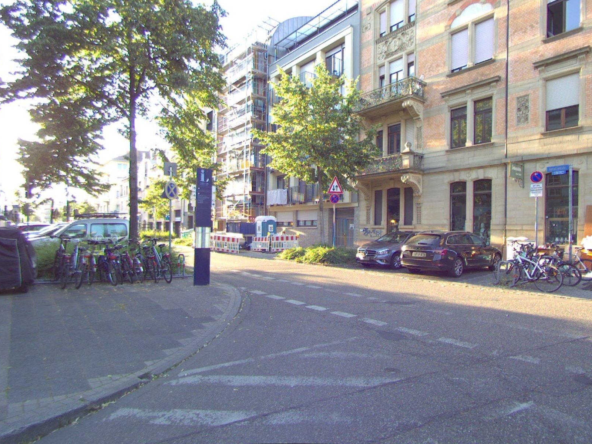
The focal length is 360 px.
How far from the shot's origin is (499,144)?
1672 centimetres

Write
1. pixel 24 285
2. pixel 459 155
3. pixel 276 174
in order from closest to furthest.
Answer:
pixel 24 285 < pixel 459 155 < pixel 276 174

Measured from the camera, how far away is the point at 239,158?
3353cm

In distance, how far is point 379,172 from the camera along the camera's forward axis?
2089cm

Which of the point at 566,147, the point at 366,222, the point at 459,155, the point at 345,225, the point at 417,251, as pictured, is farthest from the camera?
the point at 345,225

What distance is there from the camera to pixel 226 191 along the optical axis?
33579 millimetres

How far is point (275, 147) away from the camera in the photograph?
56.1ft

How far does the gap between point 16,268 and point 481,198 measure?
22818mm

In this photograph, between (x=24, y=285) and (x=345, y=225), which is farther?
(x=345, y=225)

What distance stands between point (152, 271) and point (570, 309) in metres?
9.60

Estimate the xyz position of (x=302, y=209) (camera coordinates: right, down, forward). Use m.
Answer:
(0.46, -0.94, 28.20)

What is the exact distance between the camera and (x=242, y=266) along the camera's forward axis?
1337 centimetres

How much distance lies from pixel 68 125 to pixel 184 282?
650 centimetres

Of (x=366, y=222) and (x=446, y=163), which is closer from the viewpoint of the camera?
(x=446, y=163)

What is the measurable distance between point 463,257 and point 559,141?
688 cm

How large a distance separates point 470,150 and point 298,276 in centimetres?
1195

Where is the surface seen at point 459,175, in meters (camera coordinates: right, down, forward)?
(8.13, -2.22, 18.19)

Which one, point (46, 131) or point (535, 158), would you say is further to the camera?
point (535, 158)

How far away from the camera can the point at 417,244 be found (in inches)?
474

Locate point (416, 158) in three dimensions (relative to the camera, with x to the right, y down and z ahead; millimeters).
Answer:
(6521, -3322, 19810)

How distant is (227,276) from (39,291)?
468 cm

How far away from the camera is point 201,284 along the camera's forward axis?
8755mm

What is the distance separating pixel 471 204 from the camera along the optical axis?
62.1 ft
